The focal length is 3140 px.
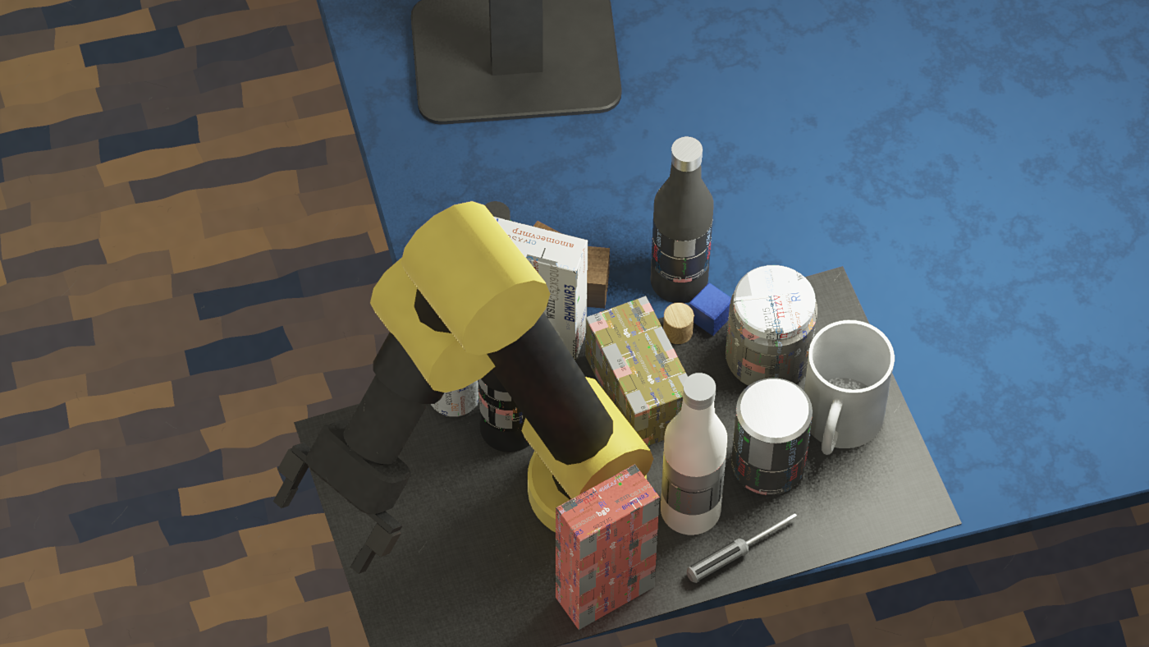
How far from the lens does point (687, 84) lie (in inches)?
133.98

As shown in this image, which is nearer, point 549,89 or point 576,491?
point 576,491

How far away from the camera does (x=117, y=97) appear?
4302 mm

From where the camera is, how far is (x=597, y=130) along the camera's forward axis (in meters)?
3.370

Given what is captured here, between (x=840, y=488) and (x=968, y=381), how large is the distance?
186 mm

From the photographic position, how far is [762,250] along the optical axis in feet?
10.784

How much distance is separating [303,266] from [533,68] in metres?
0.848

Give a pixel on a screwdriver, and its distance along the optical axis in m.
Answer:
(726, 555), 3.070 m

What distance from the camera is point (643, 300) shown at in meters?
3.164

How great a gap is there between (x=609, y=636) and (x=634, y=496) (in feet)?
3.179

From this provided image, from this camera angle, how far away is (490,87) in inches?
133.37

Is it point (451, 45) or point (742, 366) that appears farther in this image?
point (451, 45)

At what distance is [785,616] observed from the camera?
3879 millimetres

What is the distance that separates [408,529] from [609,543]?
259 millimetres

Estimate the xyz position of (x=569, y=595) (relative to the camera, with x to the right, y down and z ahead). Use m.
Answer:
(-0.004, 0.261, 3.014)

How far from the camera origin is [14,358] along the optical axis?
4.075 metres

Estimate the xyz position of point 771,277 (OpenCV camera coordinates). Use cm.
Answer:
(19.7, -4.6, 313.5)

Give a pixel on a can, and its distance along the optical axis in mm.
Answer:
(771, 436), 3036 mm

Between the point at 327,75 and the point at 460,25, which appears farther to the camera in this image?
the point at 327,75
